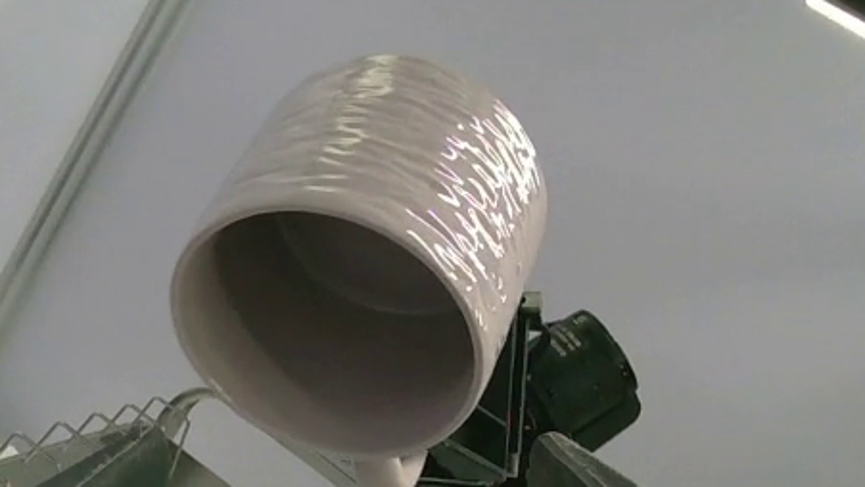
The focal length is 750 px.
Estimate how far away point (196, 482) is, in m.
0.43
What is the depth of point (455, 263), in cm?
18.3
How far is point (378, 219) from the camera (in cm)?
17.5
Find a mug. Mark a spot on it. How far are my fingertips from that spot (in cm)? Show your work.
Where the fingertips would meet: pixel (338, 445), depth ≈ 14.9 cm
Mug: pixel (350, 275), depth ≈ 26.4 cm
Ahead = object depth − fingertip depth = 26.4 − 14.9 = 11.5 cm
Right of the fingertips ≈ 0.1 cm
Down from the fingertips ≈ -4.6 cm
Straight-line distance = √(ahead² + right² + down²) = √(11.5² + 0.1² + (-4.6)²) = 12.4 cm
